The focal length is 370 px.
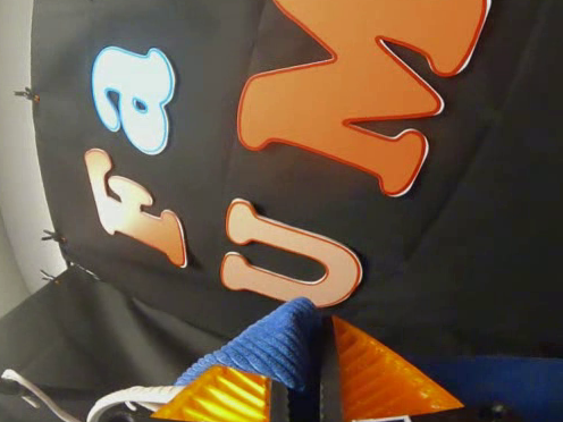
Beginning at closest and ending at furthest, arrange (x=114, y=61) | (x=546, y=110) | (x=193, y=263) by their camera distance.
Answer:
1. (x=546, y=110)
2. (x=114, y=61)
3. (x=193, y=263)

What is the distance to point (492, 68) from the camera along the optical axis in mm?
386

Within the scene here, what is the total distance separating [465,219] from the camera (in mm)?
539

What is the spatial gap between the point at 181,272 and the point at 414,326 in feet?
1.797

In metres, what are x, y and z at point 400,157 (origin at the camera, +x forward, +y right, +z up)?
(0.503, 0.172, 0.086)

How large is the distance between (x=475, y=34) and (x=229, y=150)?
442 mm

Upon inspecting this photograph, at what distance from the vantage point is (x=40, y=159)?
0.887 meters

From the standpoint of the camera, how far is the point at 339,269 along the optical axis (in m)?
0.672

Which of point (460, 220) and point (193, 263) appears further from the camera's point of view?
point (193, 263)

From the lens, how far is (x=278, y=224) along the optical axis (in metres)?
0.655

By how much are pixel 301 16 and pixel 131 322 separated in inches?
39.87

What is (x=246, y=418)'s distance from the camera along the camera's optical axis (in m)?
0.083

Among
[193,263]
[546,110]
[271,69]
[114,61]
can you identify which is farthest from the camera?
[193,263]

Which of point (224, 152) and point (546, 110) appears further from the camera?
point (224, 152)

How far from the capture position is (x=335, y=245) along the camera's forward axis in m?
0.641

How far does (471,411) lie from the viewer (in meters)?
0.069

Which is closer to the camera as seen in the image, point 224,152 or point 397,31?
point 397,31

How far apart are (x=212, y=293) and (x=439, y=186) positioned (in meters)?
0.573

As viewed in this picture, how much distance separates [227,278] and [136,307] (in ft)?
1.305

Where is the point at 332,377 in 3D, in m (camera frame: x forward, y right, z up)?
(0.098, 0.014, -0.057)

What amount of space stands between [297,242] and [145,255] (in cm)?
41.3

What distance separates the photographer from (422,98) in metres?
0.443

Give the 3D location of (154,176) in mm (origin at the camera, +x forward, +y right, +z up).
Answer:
(724, -264, 76)
